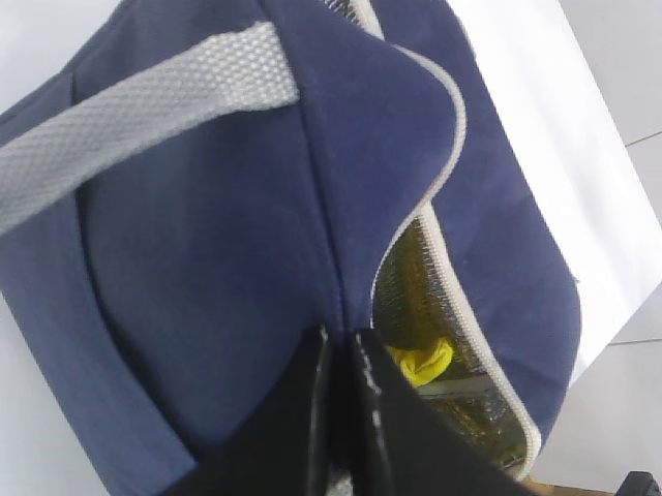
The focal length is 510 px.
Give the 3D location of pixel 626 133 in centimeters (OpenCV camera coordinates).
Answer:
(49.2, -16.3, 85.6)

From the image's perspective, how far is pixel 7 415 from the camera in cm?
23.6

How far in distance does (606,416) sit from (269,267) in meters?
1.19

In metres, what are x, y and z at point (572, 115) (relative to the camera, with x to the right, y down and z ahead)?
(0.335, -0.161, 0.712)

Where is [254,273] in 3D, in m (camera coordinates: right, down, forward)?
(-0.017, 0.010, 0.116)

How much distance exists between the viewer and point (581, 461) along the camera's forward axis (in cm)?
116.4

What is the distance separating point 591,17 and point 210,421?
874 millimetres

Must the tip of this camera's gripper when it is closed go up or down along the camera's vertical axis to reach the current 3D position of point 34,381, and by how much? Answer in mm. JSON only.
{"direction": "down", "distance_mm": 40}

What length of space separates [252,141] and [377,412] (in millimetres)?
62

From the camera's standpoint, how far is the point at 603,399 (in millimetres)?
1064

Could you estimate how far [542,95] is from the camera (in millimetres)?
673

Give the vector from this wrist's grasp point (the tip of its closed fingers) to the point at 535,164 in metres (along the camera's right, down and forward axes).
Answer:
(0.240, -0.111, 0.487)

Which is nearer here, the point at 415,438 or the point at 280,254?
the point at 415,438

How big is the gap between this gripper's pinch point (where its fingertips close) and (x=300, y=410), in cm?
3.9

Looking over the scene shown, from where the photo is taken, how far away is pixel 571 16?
0.81 m

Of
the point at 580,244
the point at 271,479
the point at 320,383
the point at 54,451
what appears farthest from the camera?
the point at 580,244

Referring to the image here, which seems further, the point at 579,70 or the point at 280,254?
the point at 579,70

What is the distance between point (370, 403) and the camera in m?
0.09

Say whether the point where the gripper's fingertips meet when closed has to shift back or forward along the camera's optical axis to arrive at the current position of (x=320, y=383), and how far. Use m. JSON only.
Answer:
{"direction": "back", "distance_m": 0.030}

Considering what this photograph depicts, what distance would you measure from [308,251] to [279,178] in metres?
0.02

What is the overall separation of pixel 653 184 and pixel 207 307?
946mm

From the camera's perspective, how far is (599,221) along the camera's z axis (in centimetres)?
66.8

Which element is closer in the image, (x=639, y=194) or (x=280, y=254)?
(x=280, y=254)

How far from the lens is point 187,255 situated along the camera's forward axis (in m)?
0.13

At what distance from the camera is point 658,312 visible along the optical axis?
913 mm

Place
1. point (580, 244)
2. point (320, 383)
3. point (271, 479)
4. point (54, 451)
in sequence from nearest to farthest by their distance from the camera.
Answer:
point (271, 479)
point (320, 383)
point (54, 451)
point (580, 244)
